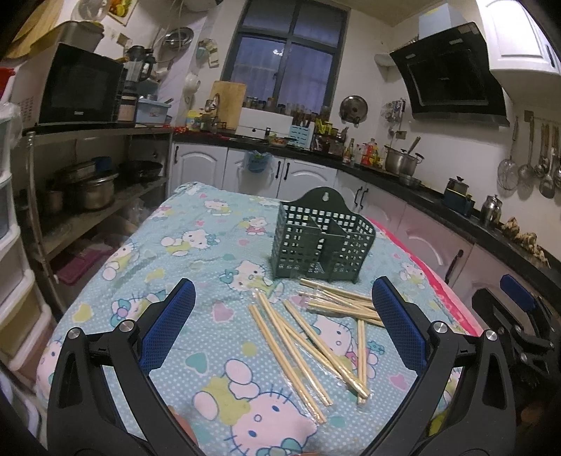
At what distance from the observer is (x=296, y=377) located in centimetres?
19.4

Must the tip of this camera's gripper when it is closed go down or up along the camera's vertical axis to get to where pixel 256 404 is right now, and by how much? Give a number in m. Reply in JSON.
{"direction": "down", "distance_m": 0.145}

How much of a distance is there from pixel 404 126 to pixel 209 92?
5.967 ft

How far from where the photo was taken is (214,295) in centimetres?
29.6

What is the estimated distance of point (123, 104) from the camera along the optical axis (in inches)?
26.86

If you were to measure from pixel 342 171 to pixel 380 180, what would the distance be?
1.682ft

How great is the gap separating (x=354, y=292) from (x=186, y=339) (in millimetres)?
302

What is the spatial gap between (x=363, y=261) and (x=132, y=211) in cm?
115.3

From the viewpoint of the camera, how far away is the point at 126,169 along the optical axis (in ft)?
3.712

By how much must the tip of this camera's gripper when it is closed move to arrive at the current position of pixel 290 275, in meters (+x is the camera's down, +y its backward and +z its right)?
(0.059, -0.250, 0.019)

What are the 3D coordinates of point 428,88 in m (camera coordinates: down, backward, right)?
(-0.938, -1.019, 1.038)

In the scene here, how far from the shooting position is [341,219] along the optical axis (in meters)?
0.431

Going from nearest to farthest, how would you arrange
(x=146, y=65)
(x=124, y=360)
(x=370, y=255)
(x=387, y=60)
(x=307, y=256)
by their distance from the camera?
(x=124, y=360)
(x=307, y=256)
(x=370, y=255)
(x=146, y=65)
(x=387, y=60)

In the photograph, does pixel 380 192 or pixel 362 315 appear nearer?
pixel 362 315

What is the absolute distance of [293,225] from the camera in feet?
1.122

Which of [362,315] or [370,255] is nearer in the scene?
[362,315]

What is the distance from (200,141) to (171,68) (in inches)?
32.23

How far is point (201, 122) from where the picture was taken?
168.2 centimetres

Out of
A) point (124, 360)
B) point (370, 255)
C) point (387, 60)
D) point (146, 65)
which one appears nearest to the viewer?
point (124, 360)

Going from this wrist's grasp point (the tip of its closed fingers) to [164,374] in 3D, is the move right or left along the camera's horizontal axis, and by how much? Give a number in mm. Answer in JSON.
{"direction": "left", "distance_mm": 120}

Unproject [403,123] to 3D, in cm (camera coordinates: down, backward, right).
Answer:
(-89.0, -156.5, 110.1)

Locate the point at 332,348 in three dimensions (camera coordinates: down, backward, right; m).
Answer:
(0.167, -0.248, 0.069)

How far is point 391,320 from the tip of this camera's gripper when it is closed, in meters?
0.071

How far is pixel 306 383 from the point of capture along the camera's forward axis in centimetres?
19.1

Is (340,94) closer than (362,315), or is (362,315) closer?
(362,315)

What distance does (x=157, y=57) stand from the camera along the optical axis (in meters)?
1.135

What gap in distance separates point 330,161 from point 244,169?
636 millimetres
